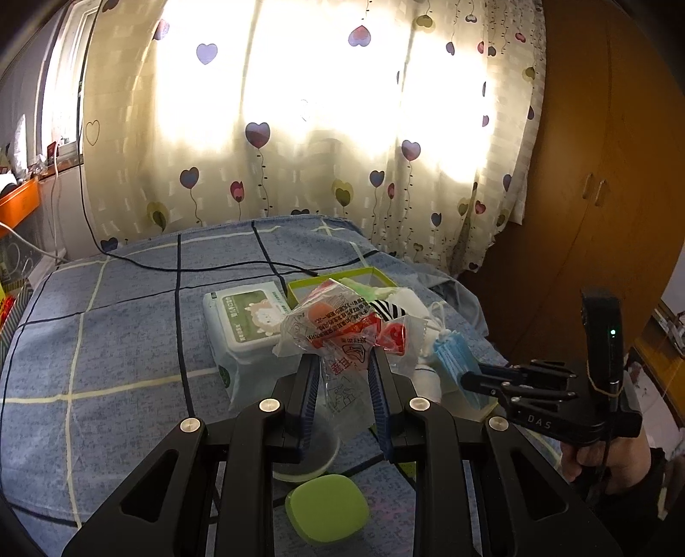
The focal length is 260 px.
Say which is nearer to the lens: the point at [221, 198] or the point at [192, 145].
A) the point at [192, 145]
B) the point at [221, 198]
A)
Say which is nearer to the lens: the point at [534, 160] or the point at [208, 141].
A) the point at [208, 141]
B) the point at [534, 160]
A)
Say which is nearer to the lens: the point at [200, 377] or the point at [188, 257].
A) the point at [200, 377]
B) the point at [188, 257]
A)
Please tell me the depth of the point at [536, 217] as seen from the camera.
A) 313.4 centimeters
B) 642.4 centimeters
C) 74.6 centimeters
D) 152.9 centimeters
C)
